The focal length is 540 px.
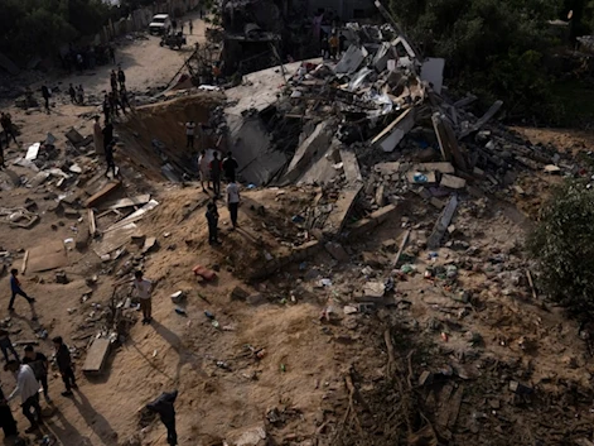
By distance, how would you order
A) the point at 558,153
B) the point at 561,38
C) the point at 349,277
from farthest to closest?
the point at 561,38 → the point at 558,153 → the point at 349,277

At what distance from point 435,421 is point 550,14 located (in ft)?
75.9

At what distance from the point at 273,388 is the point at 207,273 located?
2645 millimetres

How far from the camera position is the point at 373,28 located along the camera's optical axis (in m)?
20.1

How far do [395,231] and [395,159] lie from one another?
7.24ft

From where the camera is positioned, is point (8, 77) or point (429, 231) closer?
point (429, 231)

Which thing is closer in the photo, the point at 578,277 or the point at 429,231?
the point at 578,277

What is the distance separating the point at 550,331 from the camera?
8.35 m

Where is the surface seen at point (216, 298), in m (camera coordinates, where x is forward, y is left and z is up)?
(8.85, 1.32, -1.24)

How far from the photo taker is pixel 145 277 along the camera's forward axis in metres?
9.51

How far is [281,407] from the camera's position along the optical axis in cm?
701

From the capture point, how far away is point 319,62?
18.7 meters

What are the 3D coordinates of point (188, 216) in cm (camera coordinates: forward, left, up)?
(1084, 217, 13)

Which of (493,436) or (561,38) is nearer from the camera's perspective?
(493,436)

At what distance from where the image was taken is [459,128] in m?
13.0

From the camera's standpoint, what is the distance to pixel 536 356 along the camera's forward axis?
7.91 meters

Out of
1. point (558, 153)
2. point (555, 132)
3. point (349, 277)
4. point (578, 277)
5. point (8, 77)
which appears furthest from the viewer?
point (8, 77)

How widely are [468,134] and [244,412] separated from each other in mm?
8735

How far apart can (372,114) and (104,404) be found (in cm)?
901

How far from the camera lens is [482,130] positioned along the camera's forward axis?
1386cm

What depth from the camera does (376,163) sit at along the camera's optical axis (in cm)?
1210

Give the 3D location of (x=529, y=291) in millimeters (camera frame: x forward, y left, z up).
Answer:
(9100, -3856, -1132)

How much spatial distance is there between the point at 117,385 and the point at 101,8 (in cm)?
2570
